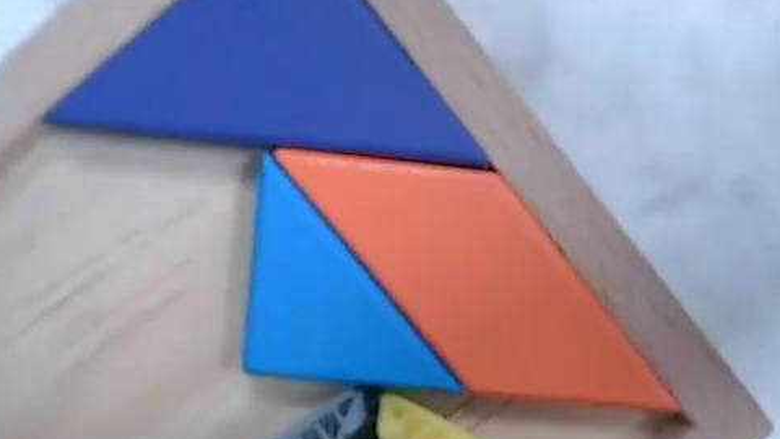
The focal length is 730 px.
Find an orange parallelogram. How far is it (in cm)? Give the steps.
Pixel: (476, 280)
Endpoints: (416, 329), (542, 226)
Span in pixels = √((542 − 416)² + (329 − 226)²) = 163 px
Real span ≈ 2.5 cm
Depth = focal length × real span / span in pixels = 730 × 2.5 / 163 = 11.2 cm
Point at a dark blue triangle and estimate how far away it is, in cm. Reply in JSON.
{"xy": [277, 62], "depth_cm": 10.8}
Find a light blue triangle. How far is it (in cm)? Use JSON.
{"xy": [307, 306], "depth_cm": 11.2}
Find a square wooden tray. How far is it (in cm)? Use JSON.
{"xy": [574, 215], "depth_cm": 11.3}
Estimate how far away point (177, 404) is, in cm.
12.0
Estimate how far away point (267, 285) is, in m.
0.111
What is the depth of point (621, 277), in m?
0.114
